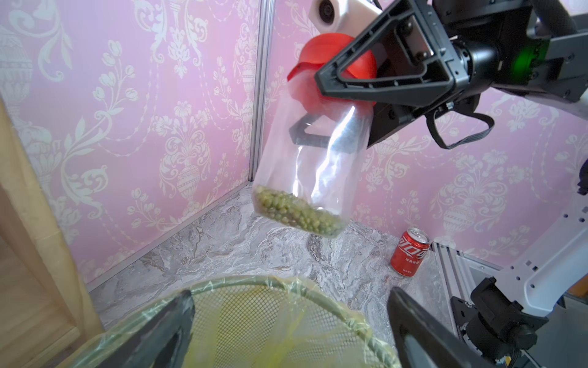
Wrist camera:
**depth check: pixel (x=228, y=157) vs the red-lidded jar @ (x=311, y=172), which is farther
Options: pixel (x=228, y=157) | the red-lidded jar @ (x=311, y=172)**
pixel (x=228, y=157)

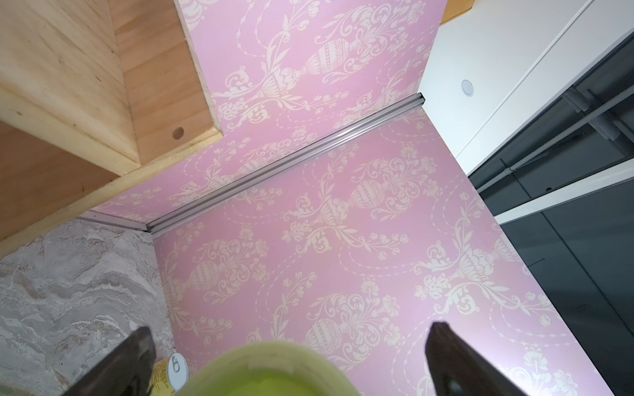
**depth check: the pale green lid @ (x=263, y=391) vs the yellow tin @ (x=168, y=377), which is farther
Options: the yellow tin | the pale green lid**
the yellow tin

